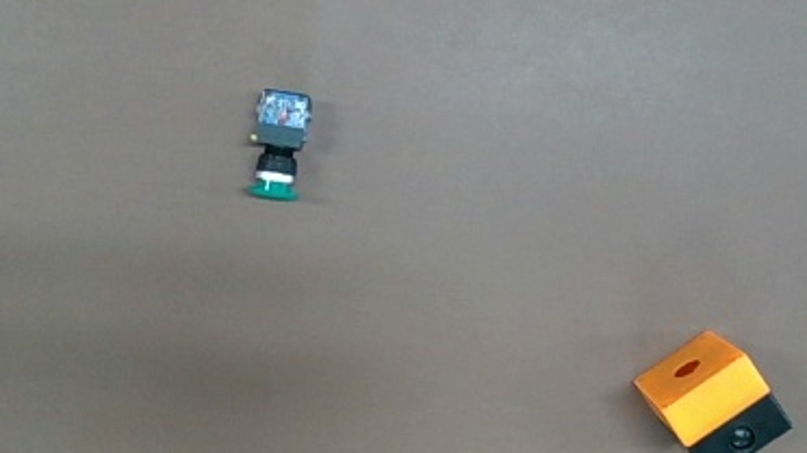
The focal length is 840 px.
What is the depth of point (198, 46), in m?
0.627
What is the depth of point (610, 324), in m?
0.655
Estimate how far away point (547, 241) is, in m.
0.648
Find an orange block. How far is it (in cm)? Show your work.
Pixel: (708, 382)
Edge pixels: (659, 416), (746, 356)
Apparent size = √((746 − 659)² + (416 − 356)²) = 106 px
True size ≈ 7.4 cm
Distance from the camera = focal length × true size / apparent size = 840 × 7.4 / 106 = 58.6 cm
